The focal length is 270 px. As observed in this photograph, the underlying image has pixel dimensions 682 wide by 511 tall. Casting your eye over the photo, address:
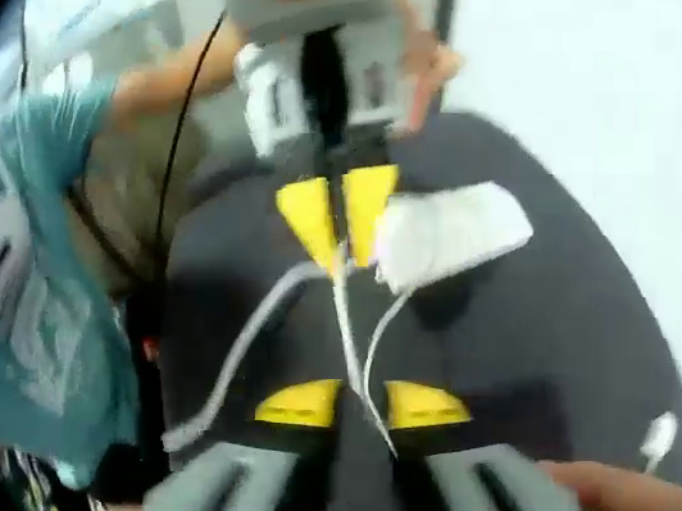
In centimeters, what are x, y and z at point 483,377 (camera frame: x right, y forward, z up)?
(13.4, 21.3, -11.7)

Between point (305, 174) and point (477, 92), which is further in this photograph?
point (477, 92)

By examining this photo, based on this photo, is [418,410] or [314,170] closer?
[418,410]

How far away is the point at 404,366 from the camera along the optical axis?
230 millimetres

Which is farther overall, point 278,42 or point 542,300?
point 542,300

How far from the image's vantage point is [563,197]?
0.371 meters

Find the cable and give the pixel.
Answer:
(355,359)

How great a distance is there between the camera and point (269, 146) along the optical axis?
12.4cm

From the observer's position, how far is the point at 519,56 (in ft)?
1.215

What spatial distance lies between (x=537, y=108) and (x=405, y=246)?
0.466 meters

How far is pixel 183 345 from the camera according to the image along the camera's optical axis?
25.1 centimetres

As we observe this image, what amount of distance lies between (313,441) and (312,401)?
0.022 metres

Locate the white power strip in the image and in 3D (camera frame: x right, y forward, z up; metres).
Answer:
[451, 233], at (0.124, 0.285, 0.025)

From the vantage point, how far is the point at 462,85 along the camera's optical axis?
24.01 inches

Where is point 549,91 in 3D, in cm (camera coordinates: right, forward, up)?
(40.1, 34.0, 33.1)

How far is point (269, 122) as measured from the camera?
0.392 ft

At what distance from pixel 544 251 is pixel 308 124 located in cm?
35.2

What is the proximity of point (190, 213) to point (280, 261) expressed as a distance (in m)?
0.199

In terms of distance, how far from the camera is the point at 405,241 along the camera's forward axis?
28.0cm
